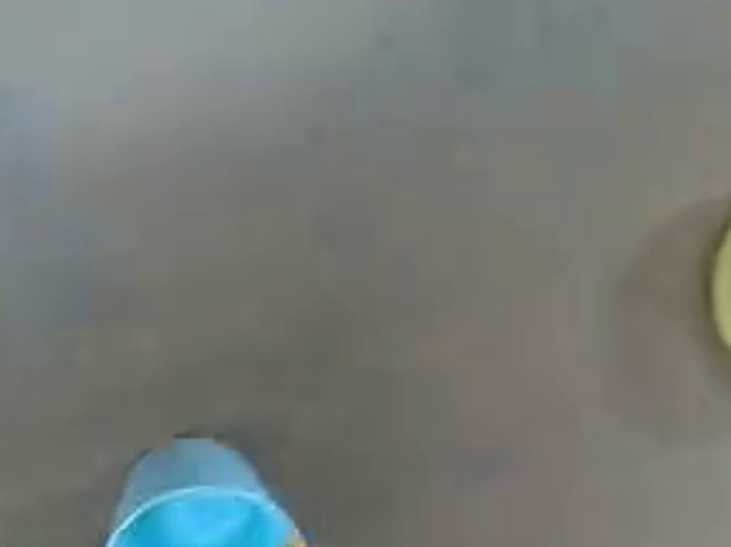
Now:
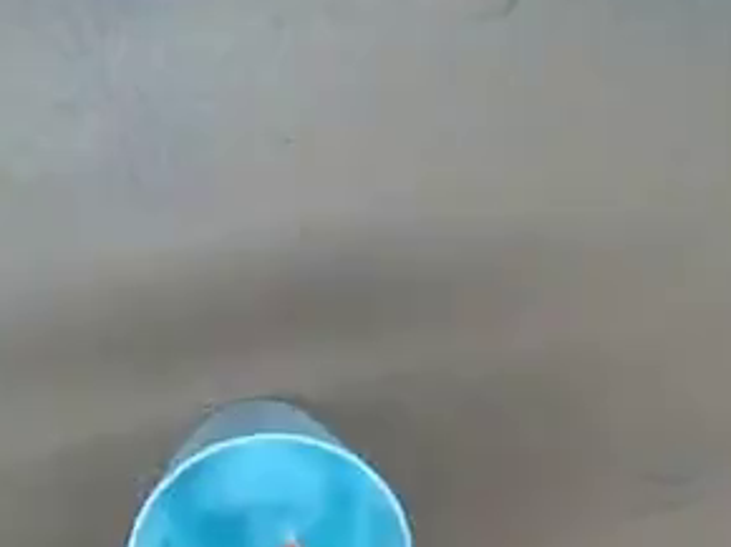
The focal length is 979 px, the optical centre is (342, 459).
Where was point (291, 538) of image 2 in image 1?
[218, 541]
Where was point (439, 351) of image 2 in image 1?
[308, 377]
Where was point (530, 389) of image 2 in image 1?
[385, 392]
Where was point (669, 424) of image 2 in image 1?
[501, 398]
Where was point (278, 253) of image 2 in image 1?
[166, 327]
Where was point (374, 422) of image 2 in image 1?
[267, 440]
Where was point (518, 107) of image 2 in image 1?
[333, 181]
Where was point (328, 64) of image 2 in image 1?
[177, 177]
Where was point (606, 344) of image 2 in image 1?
[439, 347]
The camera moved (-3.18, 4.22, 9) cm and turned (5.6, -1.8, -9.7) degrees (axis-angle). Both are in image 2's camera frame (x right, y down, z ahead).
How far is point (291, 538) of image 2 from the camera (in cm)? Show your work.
In image 1: (218, 541)
Lens distortion: small
Without the rotation = (218, 541) rotated by (-5.6, 1.8, 9.7) degrees = (227, 618)
Shift in y = 618 - 538 = 80 px
Pixels from centre = 618 - 459 = 159 px
Depth = (focal length * move down - pixels from centre * move ahead) / shift = (979 * 4.22 - 159 * 9) / 80 = (4131.38 - 1431) / 80 = 2700.38 / 80 = 33.8 cm
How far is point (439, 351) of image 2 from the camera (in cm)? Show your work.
In image 1: (308, 377)
Lens distortion: small
Without the rotation = (308, 377) rotated by (-5.6, 1.8, 9.7) degrees = (345, 471)
Shift in y = 471 - 351 = 120 px
Pixels from centre = 471 - 459 = 12 px
Depth = (focal length * move down - pixels from centre * move ahead) / shift = (979 * 4.22 - 12 * 9) / 120 = (4131.38 - 108) / 120 = 4023.38 / 120 = 33.5 cm
